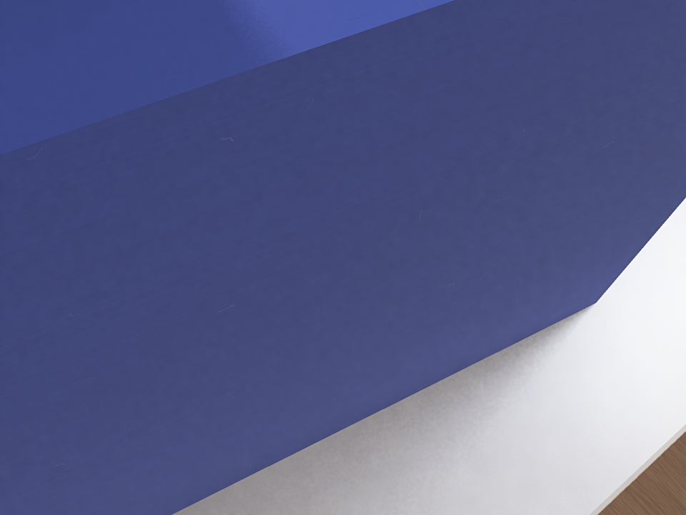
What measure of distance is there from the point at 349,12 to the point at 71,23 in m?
0.07

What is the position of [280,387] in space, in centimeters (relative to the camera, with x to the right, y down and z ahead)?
(-2.2, 4.5, 66.9)

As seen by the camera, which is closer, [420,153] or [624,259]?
[420,153]

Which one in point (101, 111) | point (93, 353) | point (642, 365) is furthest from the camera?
point (642, 365)

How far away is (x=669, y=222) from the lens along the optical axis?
907 millimetres

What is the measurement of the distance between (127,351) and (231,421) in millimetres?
127

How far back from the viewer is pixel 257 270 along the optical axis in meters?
0.56

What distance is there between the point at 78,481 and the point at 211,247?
135 millimetres

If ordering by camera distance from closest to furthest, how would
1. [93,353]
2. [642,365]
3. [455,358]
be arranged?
1. [93,353]
2. [455,358]
3. [642,365]

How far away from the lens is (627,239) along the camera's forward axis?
2.612 feet

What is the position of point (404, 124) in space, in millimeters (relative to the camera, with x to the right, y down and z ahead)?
(17, -37, 530)

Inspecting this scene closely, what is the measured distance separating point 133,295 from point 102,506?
0.17m

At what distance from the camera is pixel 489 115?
0.57 m

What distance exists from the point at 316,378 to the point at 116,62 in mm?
278

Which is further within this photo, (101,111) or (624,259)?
(624,259)

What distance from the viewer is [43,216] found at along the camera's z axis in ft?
1.44

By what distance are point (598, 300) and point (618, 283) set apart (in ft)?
0.06

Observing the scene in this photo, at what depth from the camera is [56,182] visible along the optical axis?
0.43 meters

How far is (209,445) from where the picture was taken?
0.68 meters

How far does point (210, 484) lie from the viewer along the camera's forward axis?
28.36 inches

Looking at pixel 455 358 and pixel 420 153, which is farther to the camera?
pixel 455 358

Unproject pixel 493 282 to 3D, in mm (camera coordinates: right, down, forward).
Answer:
(57, 9, 725)

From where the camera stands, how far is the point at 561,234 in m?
0.73
